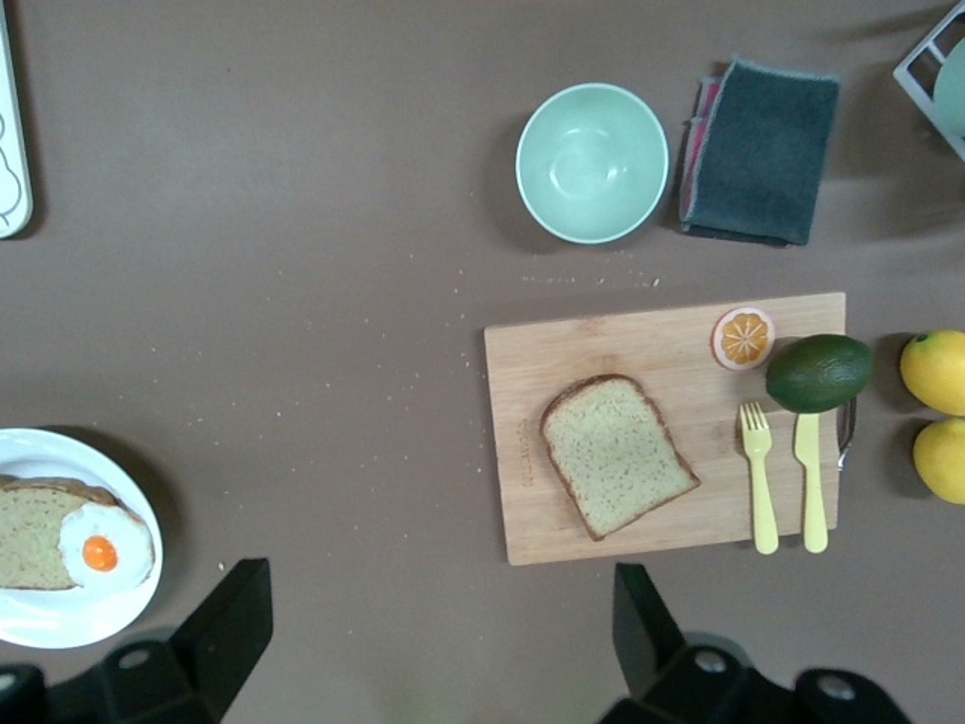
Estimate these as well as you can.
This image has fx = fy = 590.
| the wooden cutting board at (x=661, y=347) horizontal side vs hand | right |
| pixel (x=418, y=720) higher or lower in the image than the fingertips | lower |
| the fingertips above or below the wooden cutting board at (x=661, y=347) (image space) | below |
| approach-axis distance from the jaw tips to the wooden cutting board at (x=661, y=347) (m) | 0.370 |
